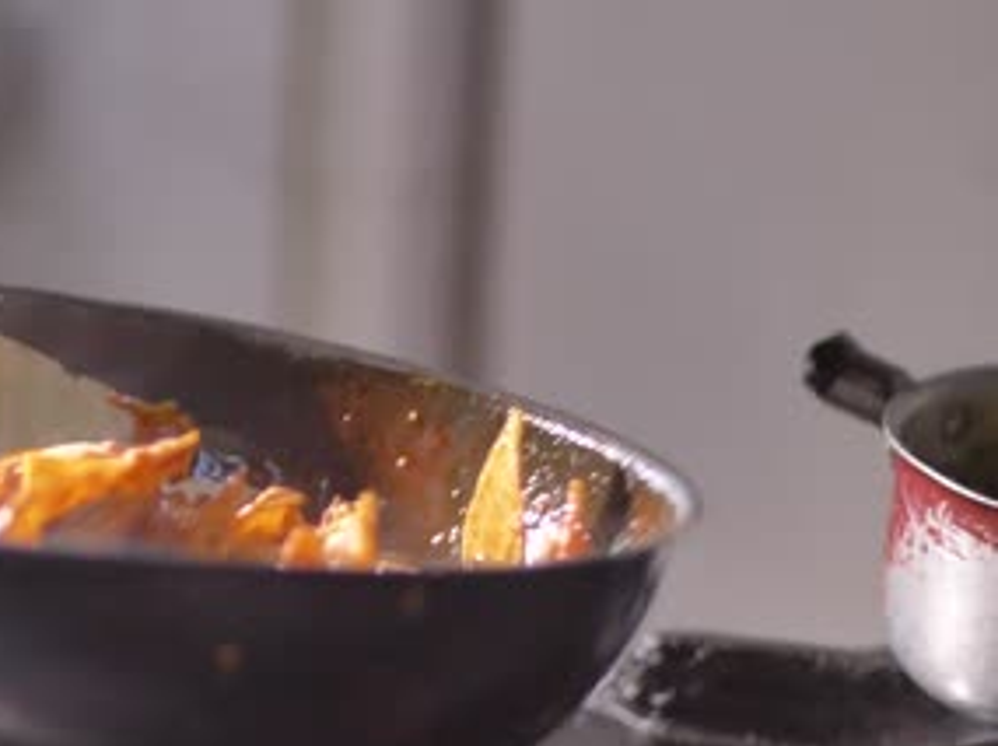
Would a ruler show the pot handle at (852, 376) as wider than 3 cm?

nope

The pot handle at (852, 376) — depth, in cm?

About 118.1 cm from the camera.

